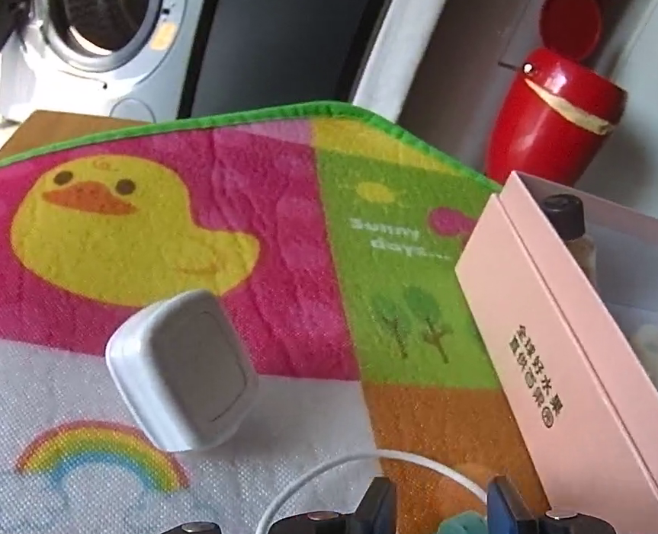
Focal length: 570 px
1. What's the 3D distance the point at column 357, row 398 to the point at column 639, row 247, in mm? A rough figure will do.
202
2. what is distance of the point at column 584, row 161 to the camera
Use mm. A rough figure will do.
1171
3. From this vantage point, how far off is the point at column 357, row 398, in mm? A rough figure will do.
216
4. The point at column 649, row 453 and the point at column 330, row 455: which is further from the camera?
point at column 330, row 455
